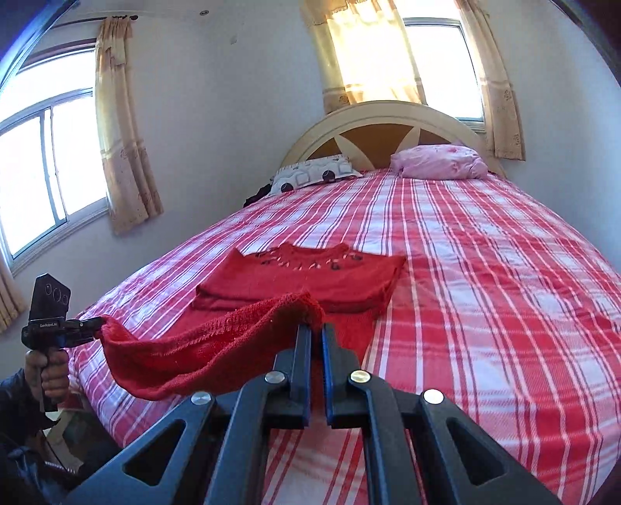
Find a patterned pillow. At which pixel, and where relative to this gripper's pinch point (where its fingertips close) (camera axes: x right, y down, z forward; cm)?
(311,175), offset (-1.5, -62.1, 130.4)

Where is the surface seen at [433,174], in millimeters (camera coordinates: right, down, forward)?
(652, -503, 1101)

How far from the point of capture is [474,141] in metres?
1.238

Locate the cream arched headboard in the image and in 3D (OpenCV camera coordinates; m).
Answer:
(380, 117), at (0.496, -1.102, 1.444)

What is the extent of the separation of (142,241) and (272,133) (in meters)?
1.399

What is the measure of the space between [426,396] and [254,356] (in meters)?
0.098

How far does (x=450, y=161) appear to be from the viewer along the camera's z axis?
1.082 metres

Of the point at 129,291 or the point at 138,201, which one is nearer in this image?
the point at 129,291

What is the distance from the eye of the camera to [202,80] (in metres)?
1.611

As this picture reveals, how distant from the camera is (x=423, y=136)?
4.582 feet

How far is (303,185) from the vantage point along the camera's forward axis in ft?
4.753

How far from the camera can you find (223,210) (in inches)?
82.05

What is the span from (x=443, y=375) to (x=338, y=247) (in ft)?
1.275

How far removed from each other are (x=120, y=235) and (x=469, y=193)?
202.2 cm

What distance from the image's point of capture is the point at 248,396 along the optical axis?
0.067 meters

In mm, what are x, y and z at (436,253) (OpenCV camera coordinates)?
(258, -29, 452)

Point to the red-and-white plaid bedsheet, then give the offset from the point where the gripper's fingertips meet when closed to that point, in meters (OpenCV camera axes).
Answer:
(485, 272), offset (0.321, -0.027, 0.231)

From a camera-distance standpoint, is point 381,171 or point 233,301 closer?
point 233,301

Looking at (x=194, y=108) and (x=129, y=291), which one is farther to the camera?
(x=194, y=108)

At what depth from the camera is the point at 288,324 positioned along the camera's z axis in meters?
0.120
